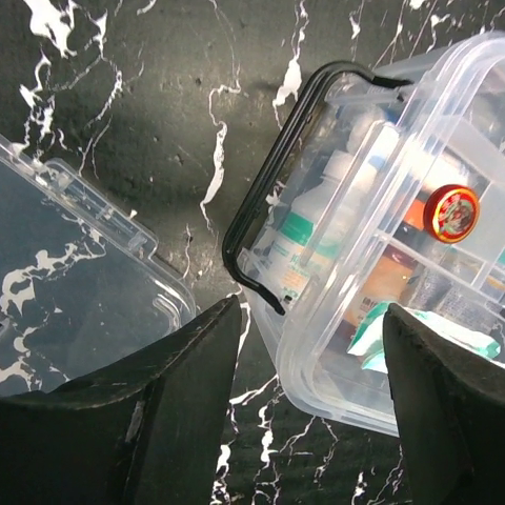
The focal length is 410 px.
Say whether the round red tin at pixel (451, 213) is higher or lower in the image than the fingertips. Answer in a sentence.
In the image, the round red tin at pixel (451, 213) appears higher than the fingertips.
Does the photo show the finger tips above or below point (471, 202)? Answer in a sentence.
The finger tips appear below point (471, 202) in the photo.
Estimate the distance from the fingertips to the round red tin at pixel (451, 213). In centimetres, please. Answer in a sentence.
The distance separating the round red tin at pixel (451, 213) from the fingertips is 7.7 cm.
